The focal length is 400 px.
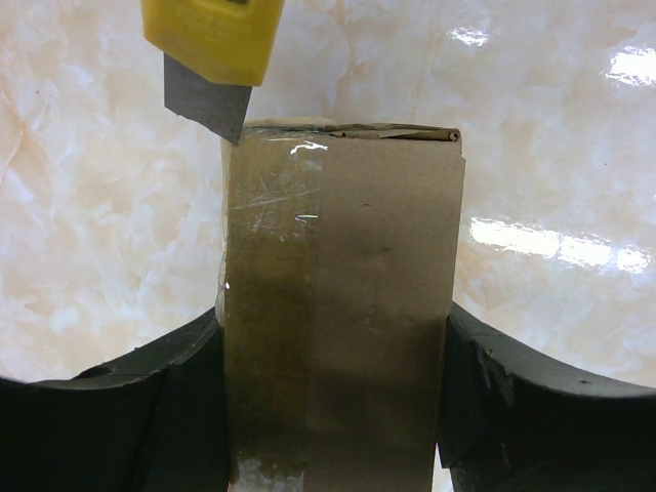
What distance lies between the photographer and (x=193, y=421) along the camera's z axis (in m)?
0.086

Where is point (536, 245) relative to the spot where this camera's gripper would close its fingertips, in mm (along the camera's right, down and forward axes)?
(98, -20, 44)

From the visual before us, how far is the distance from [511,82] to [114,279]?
248mm

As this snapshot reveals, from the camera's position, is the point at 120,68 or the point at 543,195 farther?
the point at 120,68

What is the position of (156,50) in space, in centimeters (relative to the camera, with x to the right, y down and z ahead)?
(-9.7, -10.8, 21.8)

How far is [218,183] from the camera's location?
0.729ft

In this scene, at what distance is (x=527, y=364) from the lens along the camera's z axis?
3.09 inches

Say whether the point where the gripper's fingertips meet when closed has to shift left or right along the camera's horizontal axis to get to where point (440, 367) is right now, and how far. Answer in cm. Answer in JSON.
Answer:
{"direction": "right", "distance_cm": 2.9}

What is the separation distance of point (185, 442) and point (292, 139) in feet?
0.237

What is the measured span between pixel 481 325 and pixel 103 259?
0.231 m

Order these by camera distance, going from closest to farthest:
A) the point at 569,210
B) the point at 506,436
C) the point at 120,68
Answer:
the point at 506,436 < the point at 569,210 < the point at 120,68

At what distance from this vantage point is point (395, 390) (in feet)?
0.359

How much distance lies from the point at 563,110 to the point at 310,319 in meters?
0.157

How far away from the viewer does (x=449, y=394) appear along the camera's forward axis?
0.107 m

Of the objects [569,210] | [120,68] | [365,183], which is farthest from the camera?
[120,68]

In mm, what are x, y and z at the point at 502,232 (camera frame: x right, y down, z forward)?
(83, -7, 195)

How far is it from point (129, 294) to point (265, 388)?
0.175 metres

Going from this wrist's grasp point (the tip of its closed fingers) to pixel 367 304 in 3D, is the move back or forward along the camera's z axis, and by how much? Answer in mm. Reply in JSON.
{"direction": "back", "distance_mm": 43}

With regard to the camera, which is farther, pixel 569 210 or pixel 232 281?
pixel 569 210

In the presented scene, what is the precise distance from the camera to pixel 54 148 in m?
0.241

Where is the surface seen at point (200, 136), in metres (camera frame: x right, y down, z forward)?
(-0.073, -0.061, 0.220)

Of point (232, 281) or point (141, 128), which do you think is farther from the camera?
point (141, 128)

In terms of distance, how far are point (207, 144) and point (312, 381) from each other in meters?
0.158

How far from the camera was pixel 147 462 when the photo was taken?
0.224 feet

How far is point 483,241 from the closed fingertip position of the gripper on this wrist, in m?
0.091

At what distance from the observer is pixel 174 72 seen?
8.1 cm

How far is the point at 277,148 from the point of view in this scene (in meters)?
0.100
